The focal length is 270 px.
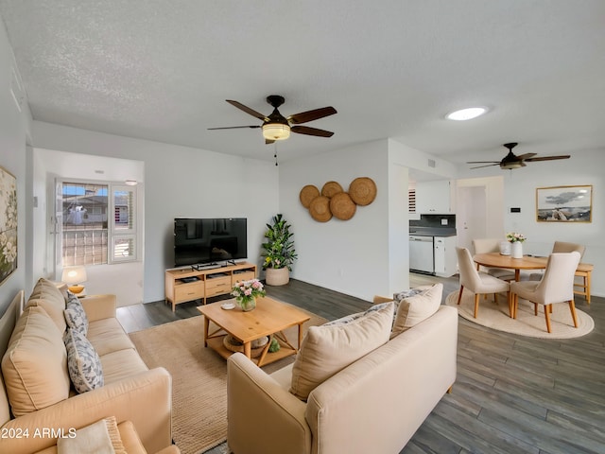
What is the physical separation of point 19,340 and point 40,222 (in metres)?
4.34

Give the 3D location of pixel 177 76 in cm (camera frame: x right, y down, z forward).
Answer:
(-104, -125, 225)

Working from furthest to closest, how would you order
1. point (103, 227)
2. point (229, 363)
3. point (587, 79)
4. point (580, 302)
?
point (103, 227)
point (580, 302)
point (587, 79)
point (229, 363)

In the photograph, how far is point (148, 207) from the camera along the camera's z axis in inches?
165

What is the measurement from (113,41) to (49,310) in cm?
182

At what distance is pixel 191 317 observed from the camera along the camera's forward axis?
3680 millimetres

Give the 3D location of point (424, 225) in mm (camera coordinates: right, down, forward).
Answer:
(3034, -35, 6711)

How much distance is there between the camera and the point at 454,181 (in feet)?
20.1

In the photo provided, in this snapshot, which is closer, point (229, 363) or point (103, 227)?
point (229, 363)

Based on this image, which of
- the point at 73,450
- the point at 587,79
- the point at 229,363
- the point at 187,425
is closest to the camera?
the point at 73,450

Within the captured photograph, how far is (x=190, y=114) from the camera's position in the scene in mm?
3090

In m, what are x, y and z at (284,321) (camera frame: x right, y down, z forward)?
(-0.17, 0.88, 2.54)

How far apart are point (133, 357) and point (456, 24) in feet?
9.96

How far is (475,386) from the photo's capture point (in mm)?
2223

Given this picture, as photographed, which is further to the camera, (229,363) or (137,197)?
(137,197)

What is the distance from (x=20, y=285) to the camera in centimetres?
226

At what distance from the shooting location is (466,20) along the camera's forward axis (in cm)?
160

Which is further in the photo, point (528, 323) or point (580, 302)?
point (580, 302)

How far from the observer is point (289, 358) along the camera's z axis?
8.64 ft

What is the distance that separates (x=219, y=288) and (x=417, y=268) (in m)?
4.45

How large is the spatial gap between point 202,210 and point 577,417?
196 inches

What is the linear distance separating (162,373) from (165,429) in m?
0.29

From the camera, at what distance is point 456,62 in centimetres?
204
